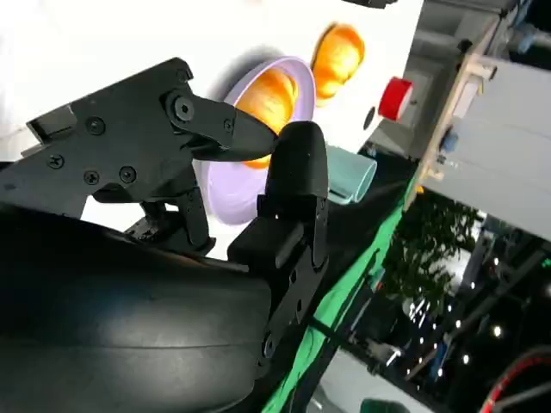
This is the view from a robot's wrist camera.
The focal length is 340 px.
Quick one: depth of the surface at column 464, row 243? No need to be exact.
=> about 4.04 meters
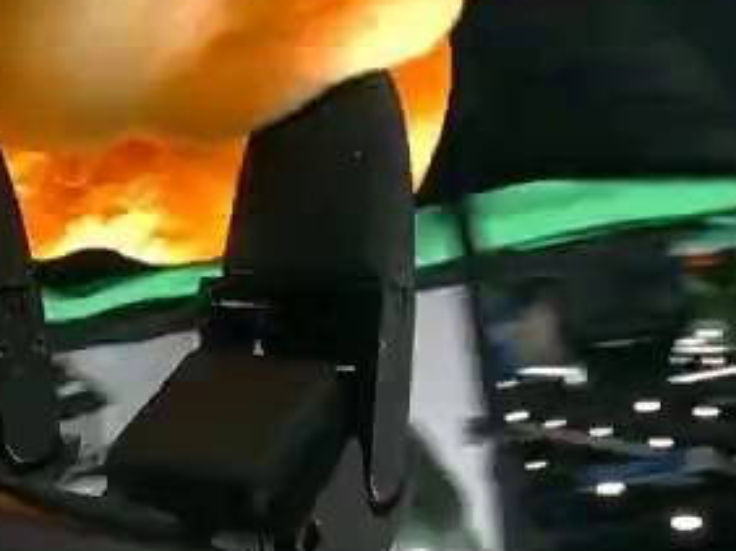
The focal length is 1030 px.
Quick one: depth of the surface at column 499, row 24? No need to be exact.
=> about 0.86 meters
